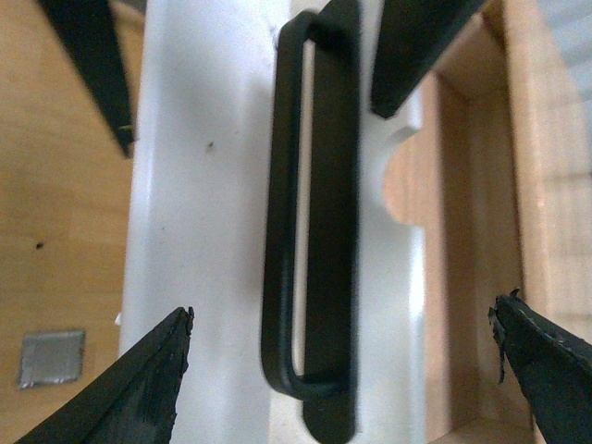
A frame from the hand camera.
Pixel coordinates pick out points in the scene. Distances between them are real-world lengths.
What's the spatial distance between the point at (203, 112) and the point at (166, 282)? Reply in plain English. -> Approximately 5.7 inches.
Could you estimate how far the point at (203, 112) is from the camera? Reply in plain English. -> 12.3 inches or so.
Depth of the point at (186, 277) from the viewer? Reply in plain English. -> 11.1 inches.
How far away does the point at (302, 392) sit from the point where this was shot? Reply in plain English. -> Approximately 5.2 inches.
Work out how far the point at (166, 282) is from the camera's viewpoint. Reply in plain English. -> I'd say 10.7 inches.
